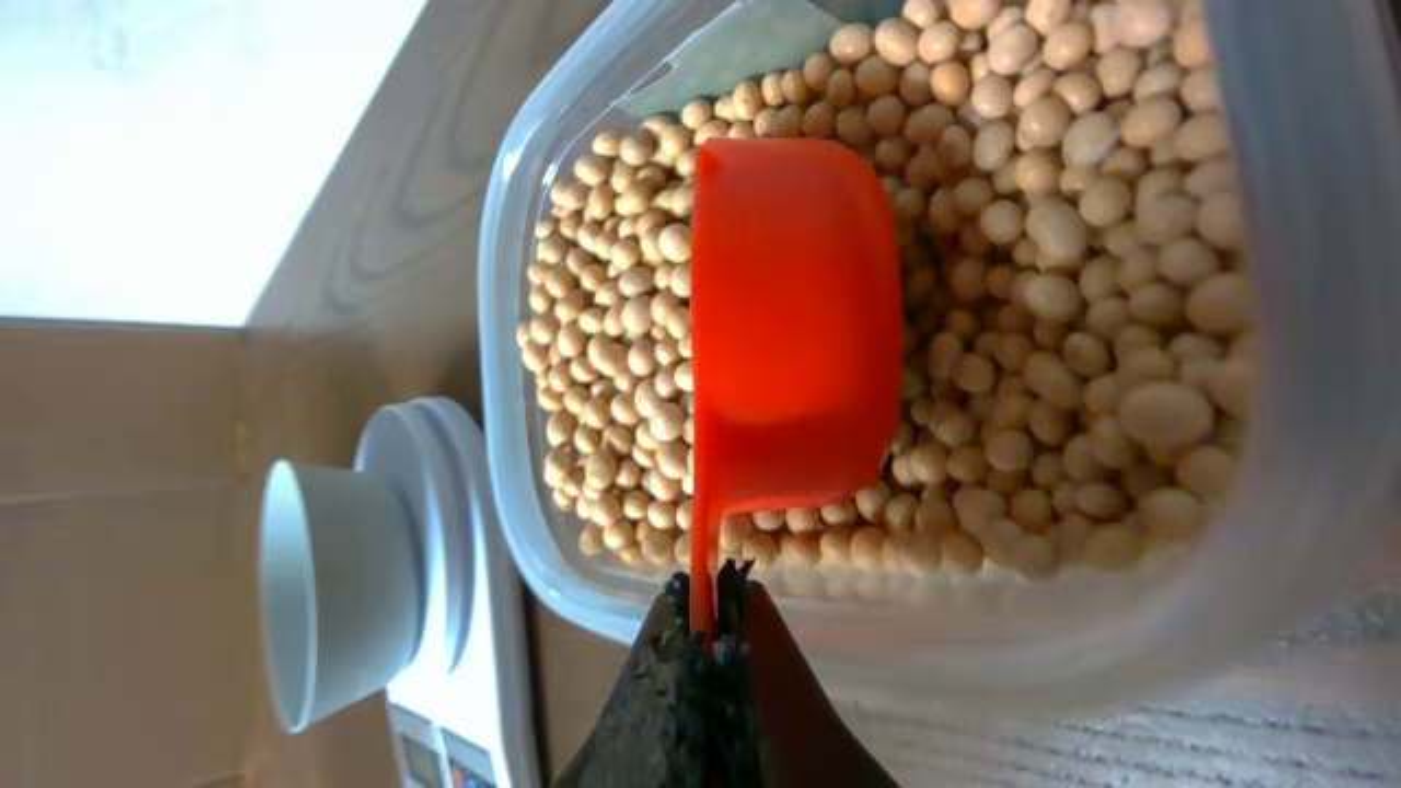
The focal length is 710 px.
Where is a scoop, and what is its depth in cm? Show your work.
Pixel: (795, 259)
Edges: (696, 385), (897, 387)
Span in pixels = √((897 - 696)² + (387 - 385)²) = 201 px
Real span ≈ 2.9 cm
Distance from the camera = focal length · real span / span in pixels = 710 · 2.9 / 201 = 10.2 cm
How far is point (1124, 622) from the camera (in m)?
0.070
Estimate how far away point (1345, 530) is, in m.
0.057
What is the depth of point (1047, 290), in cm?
10.4
